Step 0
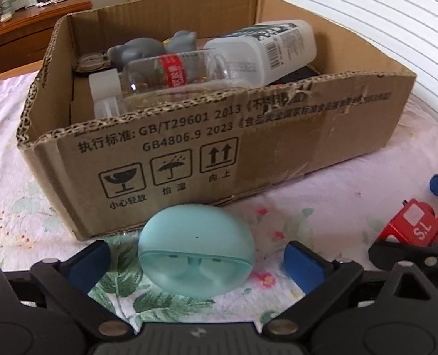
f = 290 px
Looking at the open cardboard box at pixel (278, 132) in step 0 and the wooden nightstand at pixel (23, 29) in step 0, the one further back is the wooden nightstand.
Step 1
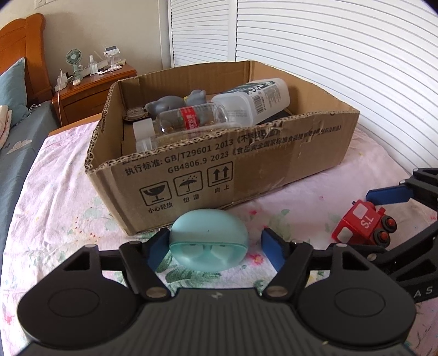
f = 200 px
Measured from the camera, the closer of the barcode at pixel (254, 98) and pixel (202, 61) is the barcode at pixel (254, 98).
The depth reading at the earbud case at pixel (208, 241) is 13.1 cm.
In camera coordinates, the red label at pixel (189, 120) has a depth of 18.4 cm.
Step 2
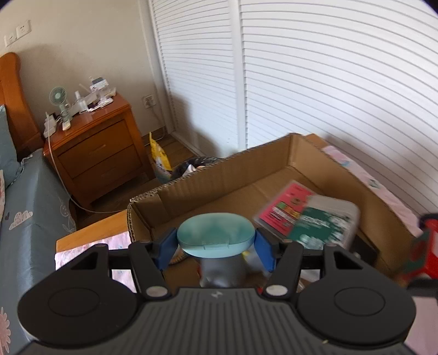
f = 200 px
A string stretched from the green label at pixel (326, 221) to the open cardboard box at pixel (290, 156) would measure 15.3 cm.
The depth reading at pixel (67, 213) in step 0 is 12.7 cm.
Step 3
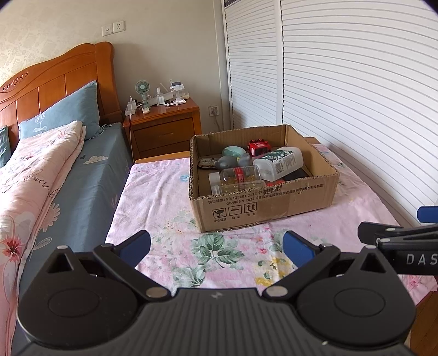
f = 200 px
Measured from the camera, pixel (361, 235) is 14.0 cm away.
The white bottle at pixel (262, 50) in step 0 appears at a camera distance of 19.0 cm.
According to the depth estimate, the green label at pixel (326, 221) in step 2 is 17.9 cm from the camera.
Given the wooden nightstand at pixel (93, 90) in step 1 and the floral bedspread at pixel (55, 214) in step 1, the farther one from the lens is the wooden nightstand.
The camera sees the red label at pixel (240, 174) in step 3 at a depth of 36.0 cm.
